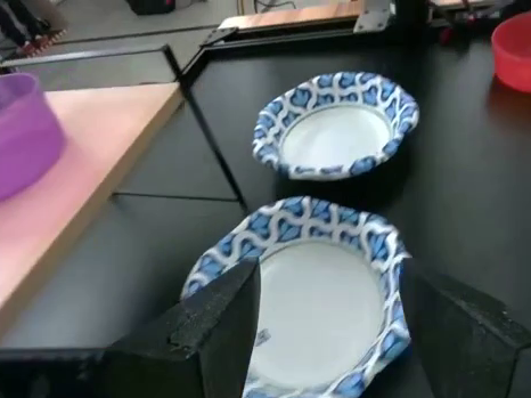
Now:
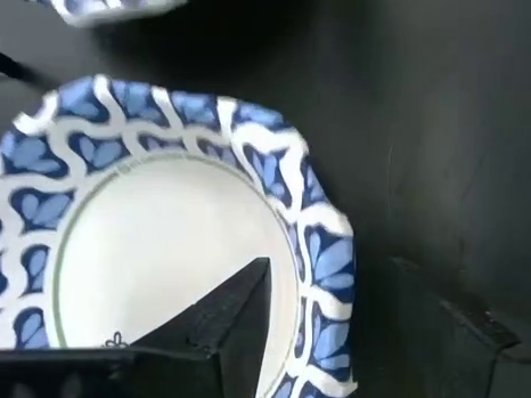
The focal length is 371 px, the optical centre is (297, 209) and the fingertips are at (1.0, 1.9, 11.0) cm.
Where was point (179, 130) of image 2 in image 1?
[334, 225]
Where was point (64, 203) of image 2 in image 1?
[258, 254]
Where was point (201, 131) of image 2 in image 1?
[346, 226]
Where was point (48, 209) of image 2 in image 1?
[251, 253]
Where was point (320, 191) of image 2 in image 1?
[404, 249]
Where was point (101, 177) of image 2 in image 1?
[280, 246]
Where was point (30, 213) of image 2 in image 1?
[243, 252]
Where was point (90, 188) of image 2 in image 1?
[272, 251]
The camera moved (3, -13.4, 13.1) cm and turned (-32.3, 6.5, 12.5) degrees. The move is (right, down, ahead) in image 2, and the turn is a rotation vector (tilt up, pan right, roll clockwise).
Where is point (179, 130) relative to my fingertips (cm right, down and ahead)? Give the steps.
Match in image 1: (334, 225)
Lens distortion: small
With the camera's turn undone = (334, 225) rotated by (32.3, -6.5, -12.5) degrees = (271, -7)
Disparity in y = -7 − 130 = -137 px
Pixels from centre = -7 − 209 = -216 px
Depth = (focal length × move down − pixels from centre × move ahead) ÷ disparity = (371 × (-13.4) − (-216) × 13.1) ÷ (-137) = (-4971.4 − (-2829.6)) ÷ (-137) = -2141.8 ÷ (-137) = 15.6 cm
Right of the camera = (x − centre x) × depth ÷ focal length = (179 − 297) × 15.6 ÷ 371 = -5.0 cm
Down from the camera = (y − centre y) × depth ÷ focal length = (130 − 209) × 15.6 ÷ 371 = -3.3 cm
Offset = (right, down, depth) − fingertips = (-5.0, -3.3, 15.6) − (1.0, 1.9, 11.0) = (-6.0, -5.2, 4.6) cm
Would closing now pinch that exact spot? no
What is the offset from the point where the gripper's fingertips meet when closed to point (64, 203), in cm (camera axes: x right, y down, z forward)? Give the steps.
Match in image 1: (258, 254)
Lens distortion: small
With the camera's turn undone = (258, 254) rotated by (32.3, -6.5, -12.5) degrees = (195, 47)
Disparity in y = 47 − 203 = -156 px
Pixels from centre = 47 − 209 = -162 px
Depth = (focal length × move down − pixels from centre × move ahead) ÷ disparity = (371 × (-13.4) − (-162) × 13.1) ÷ (-156) = (-4971.4 − (-2122.2)) ÷ (-156) = -2849.2 ÷ (-156) = 18.3 cm
Right of the camera = (x − centre x) × depth ÷ focal length = (64 − 297) × 18.3 ÷ 371 = -11.5 cm
Down from the camera = (y − centre y) × depth ÷ focal length = (203 − 209) × 18.3 ÷ 371 = -0.3 cm
Offset = (right, down, depth) − fingertips = (-11.5, -0.3, 18.3) − (1.0, 1.9, 11.0) = (-12.5, -2.2, 7.3) cm
Would closing now pinch that exact spot? no
